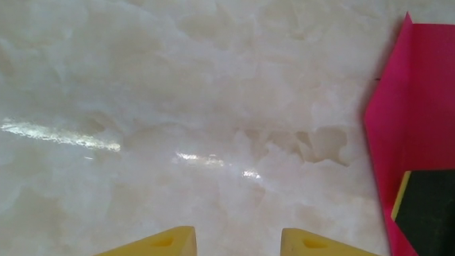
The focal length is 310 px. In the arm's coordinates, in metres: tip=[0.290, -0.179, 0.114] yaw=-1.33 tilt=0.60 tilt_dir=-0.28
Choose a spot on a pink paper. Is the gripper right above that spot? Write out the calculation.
Pink paper: pixel (431, 102)
Spot straight below the gripper: (184, 192)
Gap right in the picture ≈ 0.177 m
Gap up in the picture ≈ 0.062 m
Picture right, in the arm's axes = (cos(yaw), sin(yaw)) = (cos(-1.33), sin(-1.33)) = (0.238, -0.971)
Picture up, in the arm's axes = (-sin(yaw), cos(yaw)) = (0.971, 0.238)
Move = gap right * picture right + gap up * picture up = 0.177 * (0.238, -0.971) + 0.062 * (0.971, 0.238) = (0.102, -0.157) m
Goal = tip + move = (0.290, -0.179) + (0.102, -0.157) = (0.392, -0.336) m
Length of the move = sqrt(0.102^2 + (-0.157)^2) = 0.187 m
Lined up (within 0.02 m)? 0.187 >= 0.02, so no
